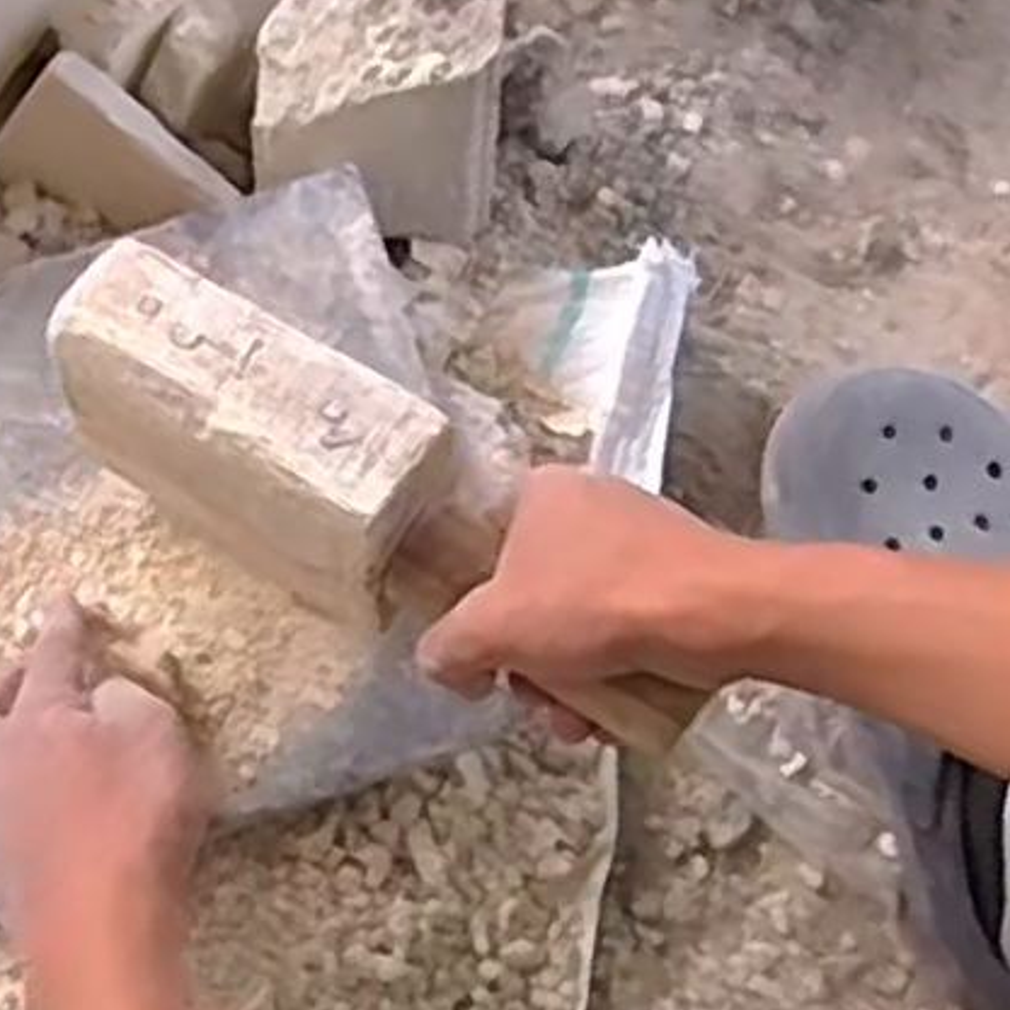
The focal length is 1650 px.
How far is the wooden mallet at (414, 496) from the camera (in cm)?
56.1
